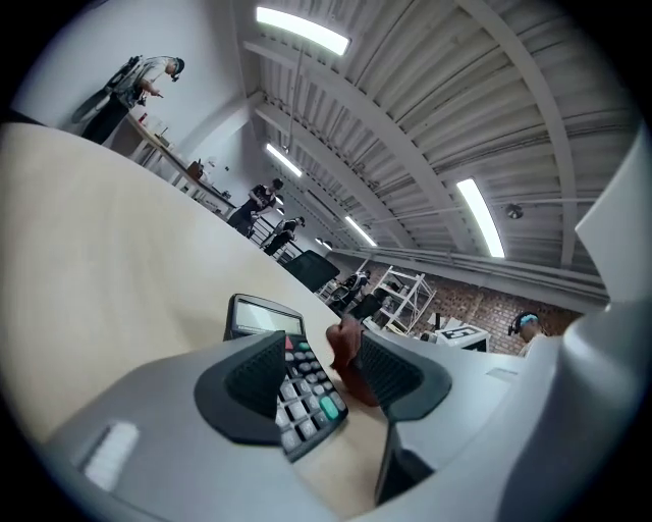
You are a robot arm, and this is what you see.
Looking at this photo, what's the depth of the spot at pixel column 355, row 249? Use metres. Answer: 5.13 m
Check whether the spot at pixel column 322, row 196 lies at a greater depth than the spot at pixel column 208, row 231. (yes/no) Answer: yes
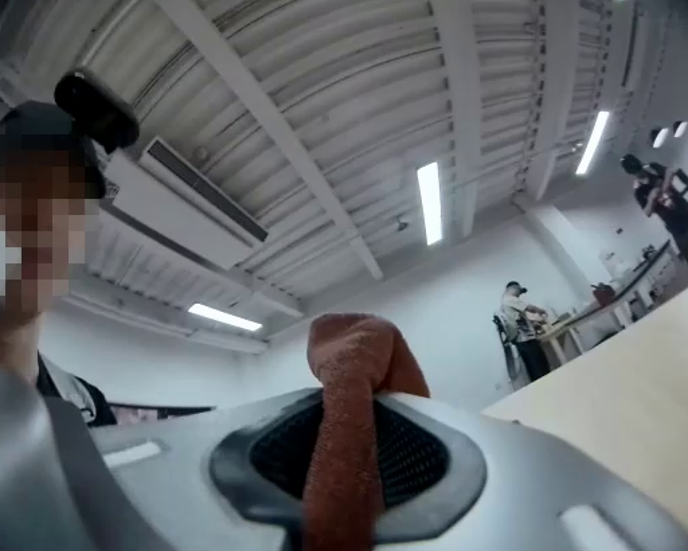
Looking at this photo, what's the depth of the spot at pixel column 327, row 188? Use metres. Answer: 2.05 m
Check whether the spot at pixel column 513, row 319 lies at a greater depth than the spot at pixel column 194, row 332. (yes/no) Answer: no
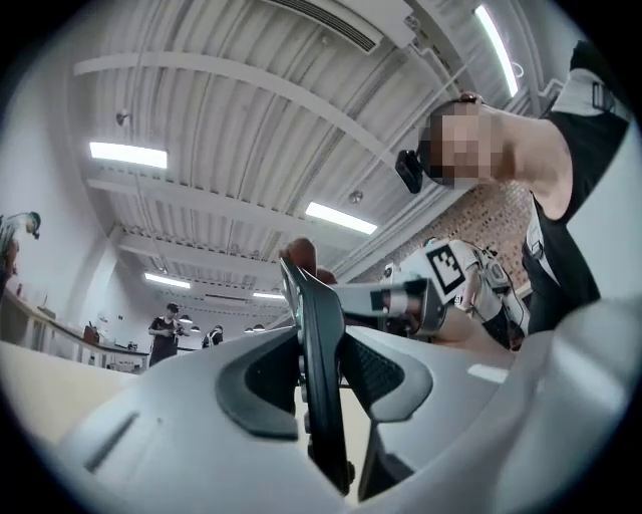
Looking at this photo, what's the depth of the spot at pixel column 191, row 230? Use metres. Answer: 2.50 m
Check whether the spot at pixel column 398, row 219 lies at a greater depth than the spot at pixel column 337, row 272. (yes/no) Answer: no
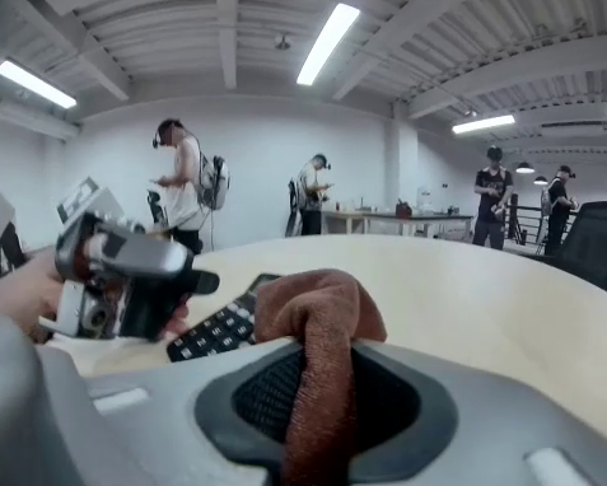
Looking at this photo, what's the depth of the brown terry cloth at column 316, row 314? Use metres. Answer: 0.10 m
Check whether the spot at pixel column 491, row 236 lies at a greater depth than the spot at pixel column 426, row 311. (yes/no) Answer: yes
